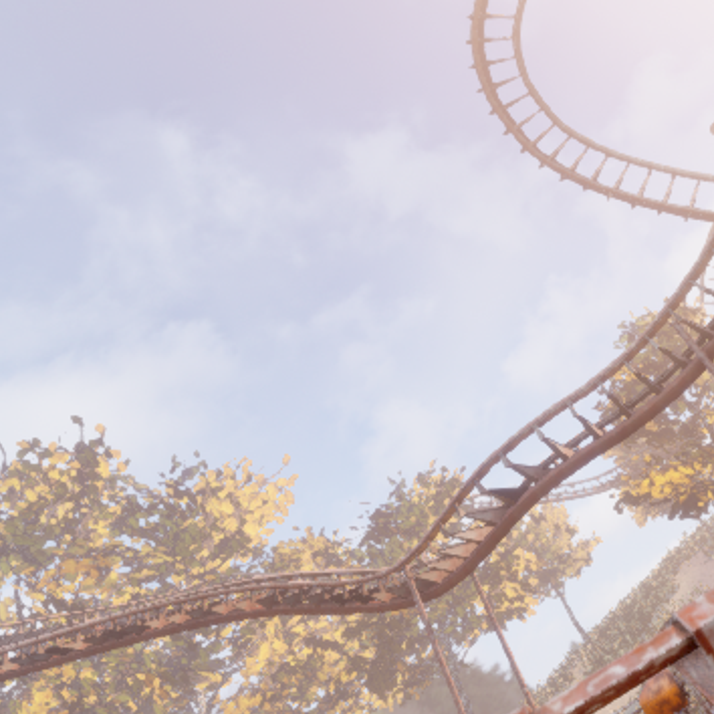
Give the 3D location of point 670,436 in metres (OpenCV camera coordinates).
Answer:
(18.57, 4.65, 36.51)

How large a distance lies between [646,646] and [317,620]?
64387mm

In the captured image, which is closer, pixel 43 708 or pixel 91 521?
pixel 43 708

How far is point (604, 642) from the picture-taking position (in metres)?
55.6

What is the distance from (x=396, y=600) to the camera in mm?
21097

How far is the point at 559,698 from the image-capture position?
0.81 metres

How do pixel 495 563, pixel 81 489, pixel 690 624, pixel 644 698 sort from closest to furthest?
pixel 690 624
pixel 644 698
pixel 495 563
pixel 81 489

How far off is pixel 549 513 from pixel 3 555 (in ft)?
148

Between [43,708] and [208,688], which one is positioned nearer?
[43,708]

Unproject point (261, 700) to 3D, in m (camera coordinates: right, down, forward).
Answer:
(-6.34, 25.27, 55.41)

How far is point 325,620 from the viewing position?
5982cm

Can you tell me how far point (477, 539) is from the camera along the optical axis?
56.9ft

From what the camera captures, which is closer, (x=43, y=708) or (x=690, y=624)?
(x=690, y=624)

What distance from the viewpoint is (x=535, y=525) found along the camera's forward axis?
61.1 meters

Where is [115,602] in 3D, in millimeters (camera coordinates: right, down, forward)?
(-17622, 18116, 57312)

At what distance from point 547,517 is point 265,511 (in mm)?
25702

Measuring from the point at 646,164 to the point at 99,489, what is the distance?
56.9 metres

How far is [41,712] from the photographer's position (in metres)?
50.0

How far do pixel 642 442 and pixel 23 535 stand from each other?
5314 cm

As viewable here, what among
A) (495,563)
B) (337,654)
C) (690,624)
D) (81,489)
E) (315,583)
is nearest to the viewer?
(690,624)

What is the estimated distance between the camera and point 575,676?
55.5m

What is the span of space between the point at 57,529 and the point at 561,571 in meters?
43.7

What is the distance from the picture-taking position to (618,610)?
57807 mm
